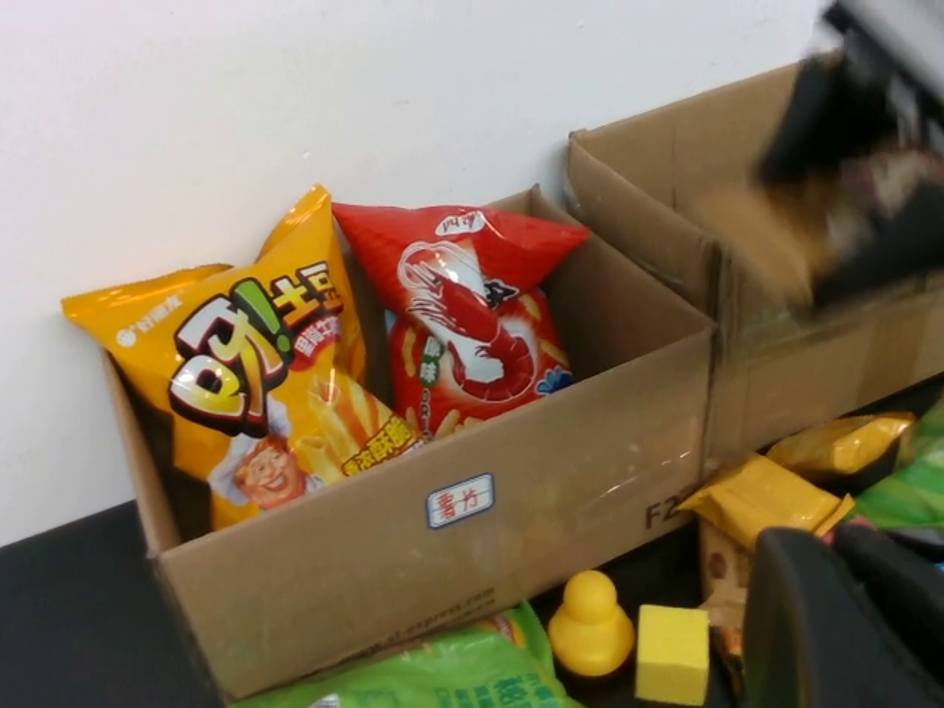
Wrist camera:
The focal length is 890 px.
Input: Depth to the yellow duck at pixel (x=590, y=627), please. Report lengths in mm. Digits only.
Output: 505
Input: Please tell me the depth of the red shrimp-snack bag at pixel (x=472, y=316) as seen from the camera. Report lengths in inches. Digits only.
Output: 21.6
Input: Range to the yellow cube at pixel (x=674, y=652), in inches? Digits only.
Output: 18.8
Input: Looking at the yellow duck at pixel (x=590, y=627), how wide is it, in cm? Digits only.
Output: 4.6
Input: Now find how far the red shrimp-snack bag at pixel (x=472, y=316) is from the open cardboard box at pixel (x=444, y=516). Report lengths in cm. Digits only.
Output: 14.2
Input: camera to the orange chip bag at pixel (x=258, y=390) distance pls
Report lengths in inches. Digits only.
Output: 20.0
